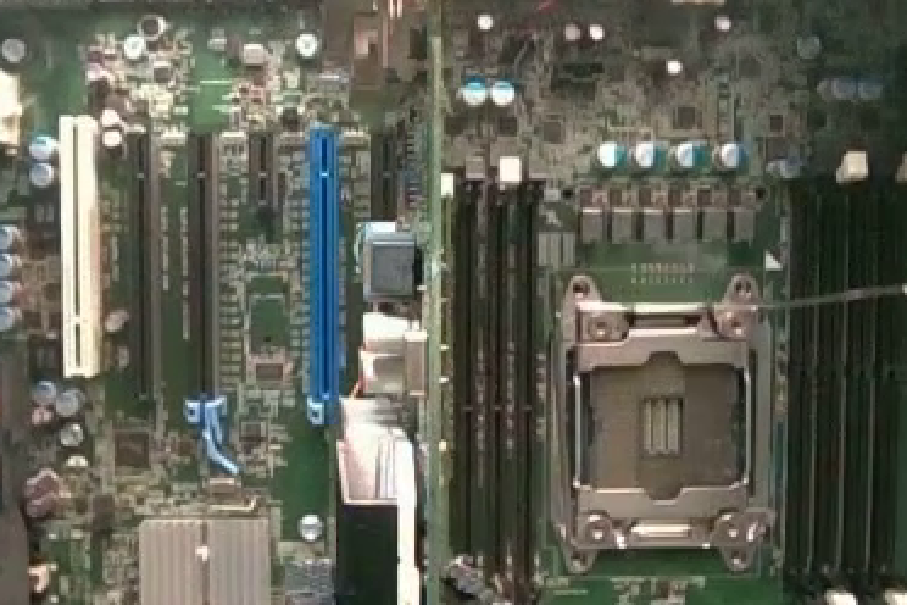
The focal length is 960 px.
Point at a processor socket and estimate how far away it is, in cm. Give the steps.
Location: (661, 440)
Endpoints: (660, 306), (660, 547)
Apparent span = 547 - 306 = 241 px
Actual span ~ 8.3 cm
Distance from the camera = focal length * actual span / apparent span = 960 * 8.3 / 241 = 33.1 cm
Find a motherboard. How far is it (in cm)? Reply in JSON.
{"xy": [579, 247], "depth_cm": 32.8}
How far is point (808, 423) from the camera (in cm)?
32.8
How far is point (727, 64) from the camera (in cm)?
32.5
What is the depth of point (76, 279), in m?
0.317
